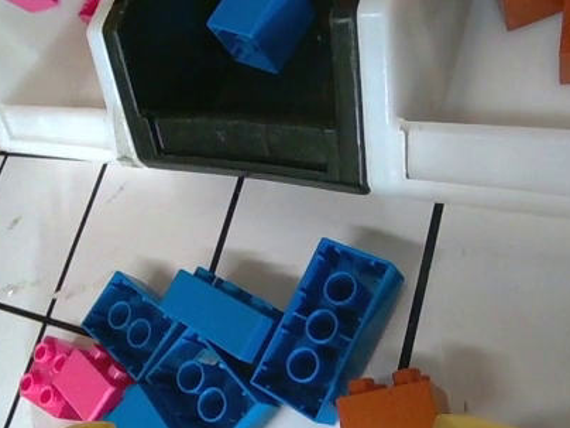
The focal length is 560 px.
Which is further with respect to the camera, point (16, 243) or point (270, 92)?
point (16, 243)

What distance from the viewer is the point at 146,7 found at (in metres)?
0.251

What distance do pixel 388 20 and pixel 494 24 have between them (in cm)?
9.0

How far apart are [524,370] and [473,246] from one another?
5.0 centimetres

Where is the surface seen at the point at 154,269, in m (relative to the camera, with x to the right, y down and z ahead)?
(-0.067, 0.028, 0.283)

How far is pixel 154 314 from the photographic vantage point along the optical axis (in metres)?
0.250

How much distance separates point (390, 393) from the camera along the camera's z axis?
179 millimetres

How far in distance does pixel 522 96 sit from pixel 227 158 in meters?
0.124

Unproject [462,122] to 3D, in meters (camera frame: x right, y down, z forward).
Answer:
(0.073, -0.038, 0.237)

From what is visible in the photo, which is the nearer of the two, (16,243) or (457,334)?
(457,334)

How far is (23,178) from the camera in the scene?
362 mm

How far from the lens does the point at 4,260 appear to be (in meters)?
0.339

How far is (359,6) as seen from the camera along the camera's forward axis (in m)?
0.184

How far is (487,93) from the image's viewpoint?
0.777 feet

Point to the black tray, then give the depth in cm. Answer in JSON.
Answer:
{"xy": [234, 132], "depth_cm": 23.8}

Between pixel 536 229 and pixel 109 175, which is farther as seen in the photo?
pixel 109 175

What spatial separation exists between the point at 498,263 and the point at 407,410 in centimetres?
7.1

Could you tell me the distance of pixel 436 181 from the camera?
198mm
